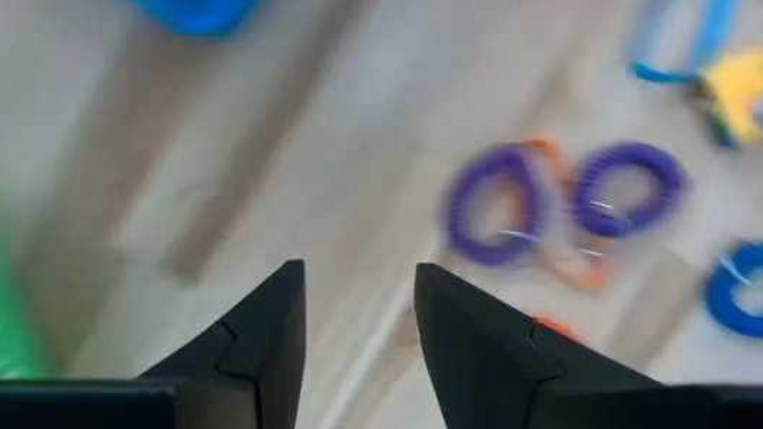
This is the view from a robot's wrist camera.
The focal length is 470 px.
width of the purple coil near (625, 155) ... 1.6 in
